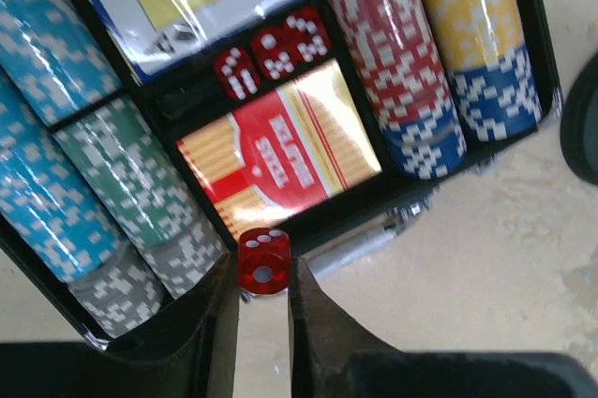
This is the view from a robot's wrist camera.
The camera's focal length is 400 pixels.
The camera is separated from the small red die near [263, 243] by 140 mm.
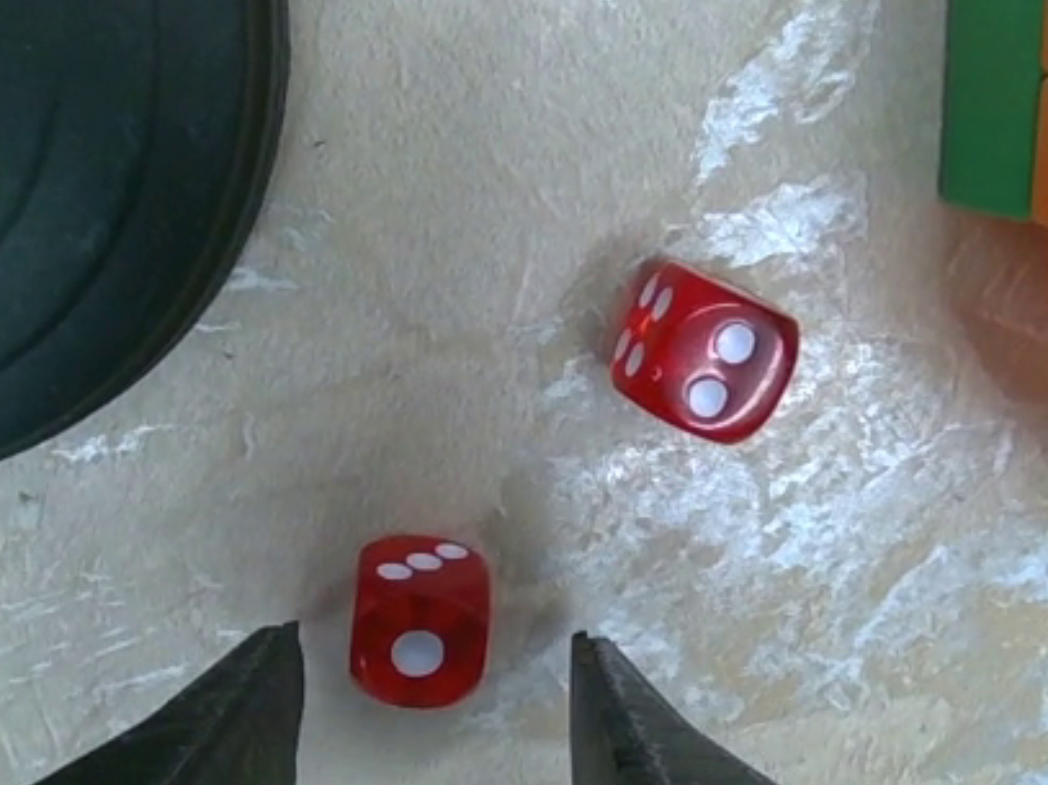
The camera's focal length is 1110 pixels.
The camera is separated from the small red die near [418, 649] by 141 mm.
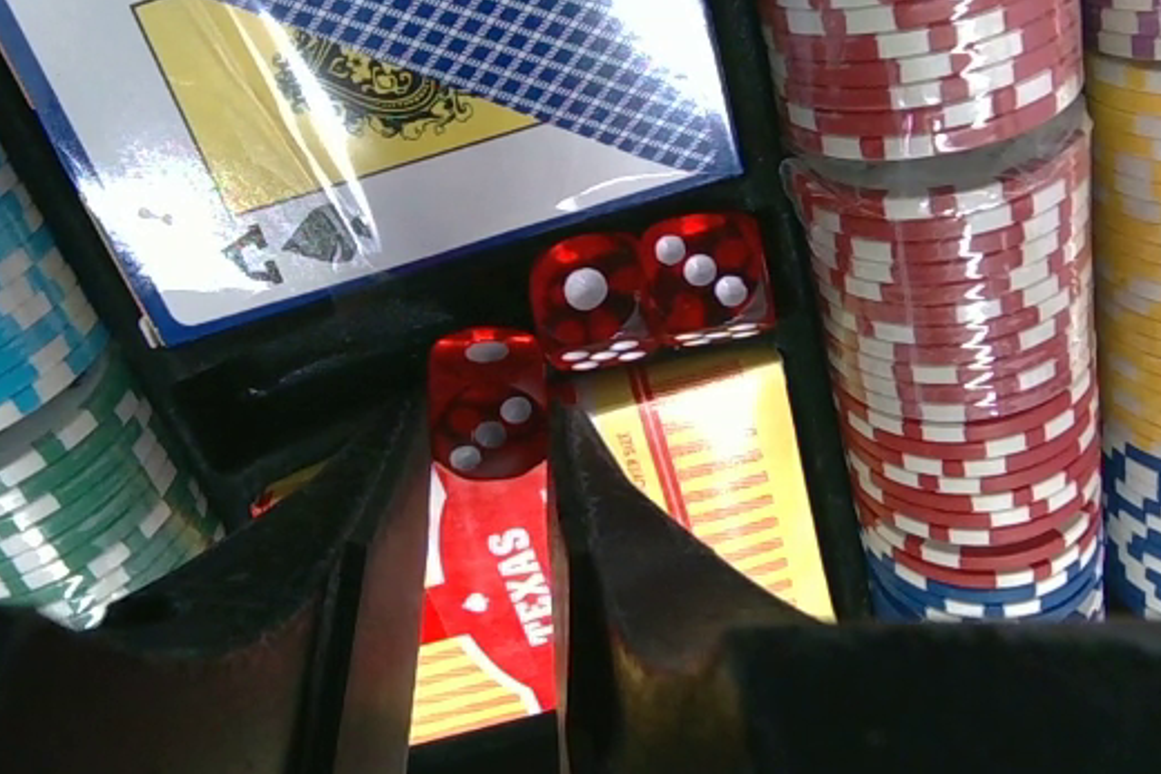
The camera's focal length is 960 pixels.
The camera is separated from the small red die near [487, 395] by 143 mm.
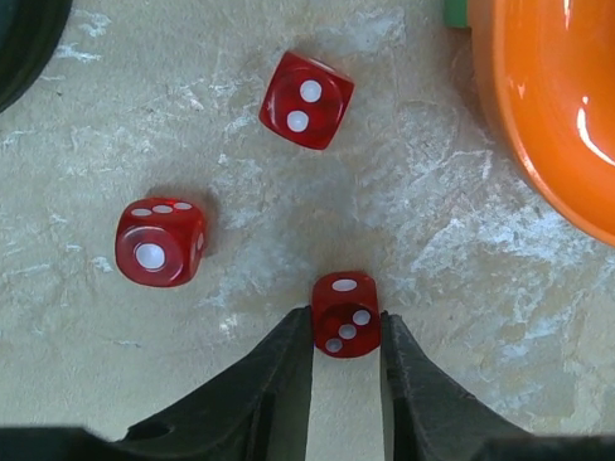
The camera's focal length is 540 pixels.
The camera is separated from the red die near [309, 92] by 116 mm.
